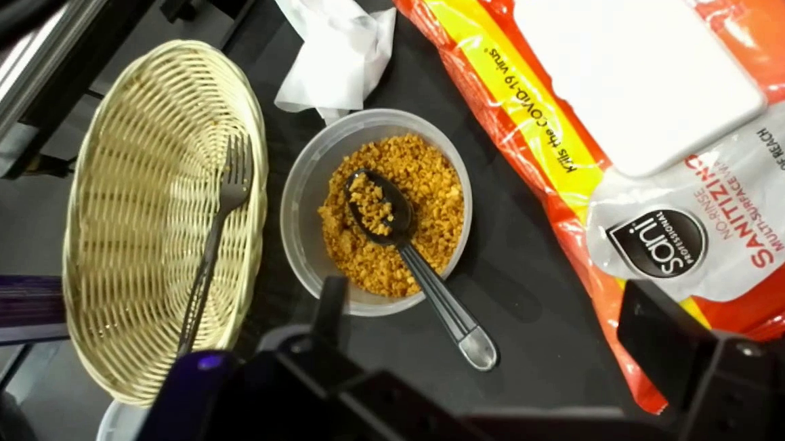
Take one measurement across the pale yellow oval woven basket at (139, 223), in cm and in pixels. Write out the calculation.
True size ≈ 23.8 cm
Edge pixels: (142, 406), (188, 40)
Size in the image = √((188 − 142)² + (406 − 40)²) = 369 px
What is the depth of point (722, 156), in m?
0.215
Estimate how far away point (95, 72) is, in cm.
48.7
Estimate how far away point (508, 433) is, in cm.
8.7
